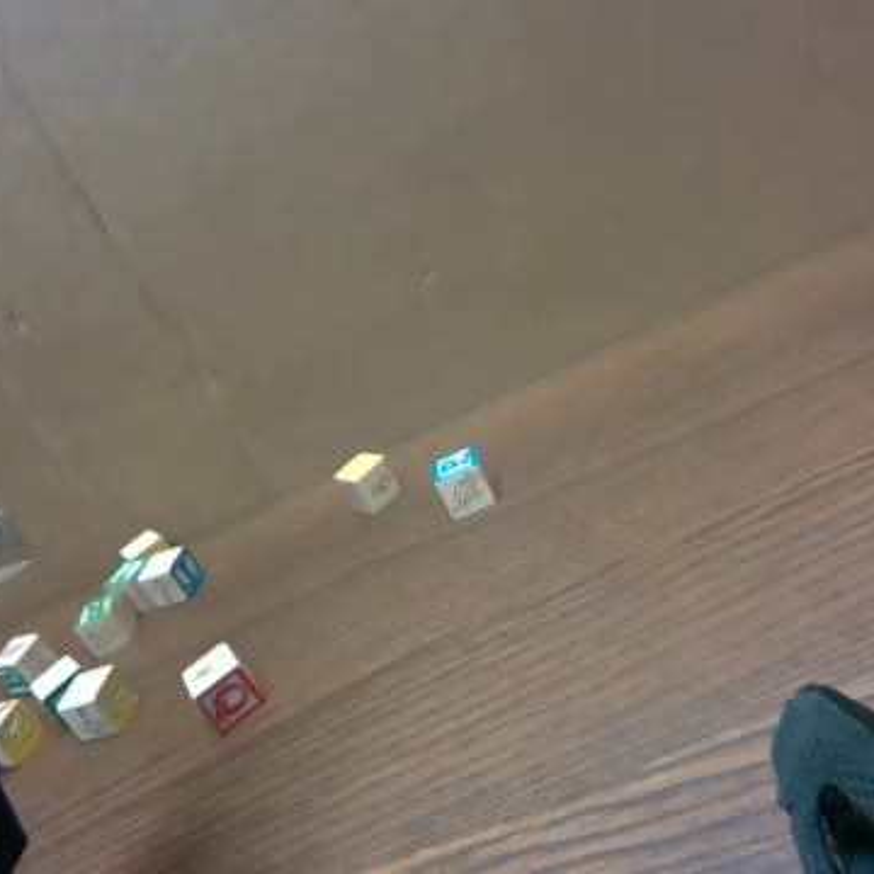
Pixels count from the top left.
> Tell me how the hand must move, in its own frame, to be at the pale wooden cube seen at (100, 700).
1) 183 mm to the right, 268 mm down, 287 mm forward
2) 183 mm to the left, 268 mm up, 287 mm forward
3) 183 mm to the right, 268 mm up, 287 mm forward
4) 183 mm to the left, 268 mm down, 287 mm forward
4)
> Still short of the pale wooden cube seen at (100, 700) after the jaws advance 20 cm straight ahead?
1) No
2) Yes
2)
